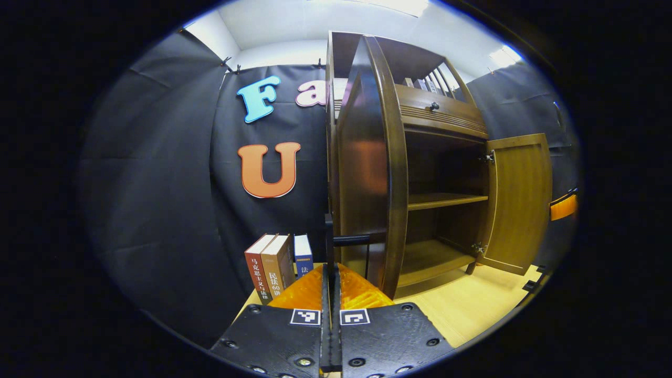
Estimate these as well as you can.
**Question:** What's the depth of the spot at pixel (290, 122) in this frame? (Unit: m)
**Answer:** 0.809 m.

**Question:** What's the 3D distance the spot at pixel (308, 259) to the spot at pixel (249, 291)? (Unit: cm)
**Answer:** 86.4 cm.

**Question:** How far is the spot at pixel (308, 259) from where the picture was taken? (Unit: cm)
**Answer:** 35.0 cm.

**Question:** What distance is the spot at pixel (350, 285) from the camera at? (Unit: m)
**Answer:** 0.095 m.

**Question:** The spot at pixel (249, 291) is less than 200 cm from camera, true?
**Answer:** Yep.

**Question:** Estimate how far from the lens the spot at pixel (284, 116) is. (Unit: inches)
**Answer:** 31.5 in.

